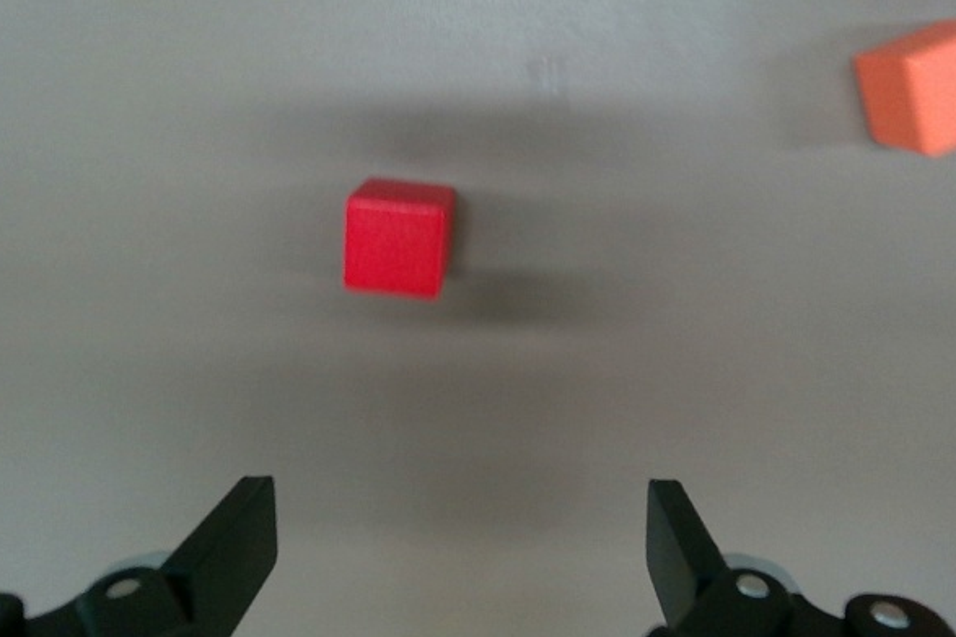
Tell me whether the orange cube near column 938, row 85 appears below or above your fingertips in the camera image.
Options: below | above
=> above
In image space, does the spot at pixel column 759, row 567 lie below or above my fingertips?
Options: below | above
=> below
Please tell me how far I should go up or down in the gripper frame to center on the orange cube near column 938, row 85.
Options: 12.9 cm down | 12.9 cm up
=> 12.9 cm up
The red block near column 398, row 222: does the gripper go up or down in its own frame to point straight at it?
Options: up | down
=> up
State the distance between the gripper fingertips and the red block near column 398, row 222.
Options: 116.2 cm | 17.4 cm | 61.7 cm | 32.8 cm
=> 17.4 cm
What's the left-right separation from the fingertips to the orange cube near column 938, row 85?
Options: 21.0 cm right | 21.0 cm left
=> 21.0 cm right
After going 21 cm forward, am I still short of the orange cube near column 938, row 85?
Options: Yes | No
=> No
